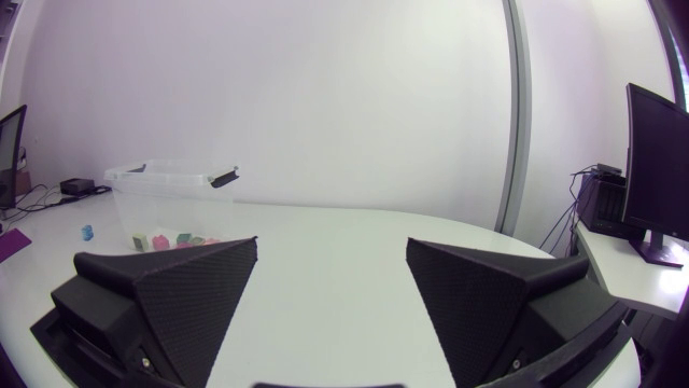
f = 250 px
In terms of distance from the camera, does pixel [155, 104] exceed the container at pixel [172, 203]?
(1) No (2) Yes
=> 2
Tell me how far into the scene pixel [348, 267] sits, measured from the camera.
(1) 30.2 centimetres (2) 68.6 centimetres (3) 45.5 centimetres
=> 3
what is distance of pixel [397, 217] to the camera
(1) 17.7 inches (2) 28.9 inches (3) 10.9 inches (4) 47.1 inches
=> 2
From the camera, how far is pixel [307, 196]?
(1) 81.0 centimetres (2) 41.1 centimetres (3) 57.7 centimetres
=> 1
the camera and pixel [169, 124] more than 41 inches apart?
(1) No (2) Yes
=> 1
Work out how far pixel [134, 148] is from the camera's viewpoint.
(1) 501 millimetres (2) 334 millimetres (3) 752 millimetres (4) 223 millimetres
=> 3
